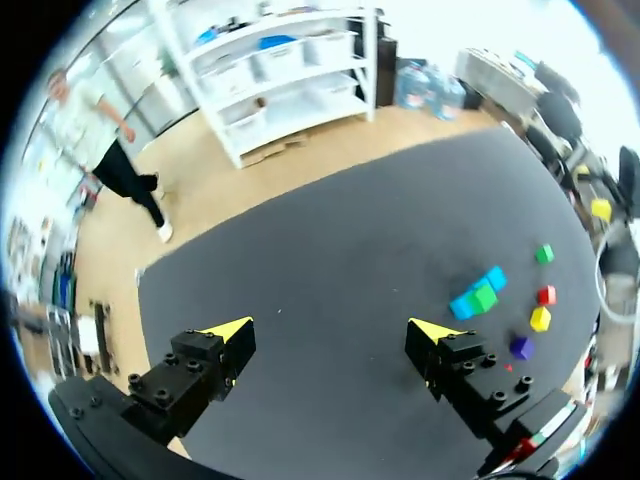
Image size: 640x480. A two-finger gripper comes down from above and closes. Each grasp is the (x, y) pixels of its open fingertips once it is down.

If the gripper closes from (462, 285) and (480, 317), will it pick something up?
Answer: Yes

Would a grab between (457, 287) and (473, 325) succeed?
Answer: Yes

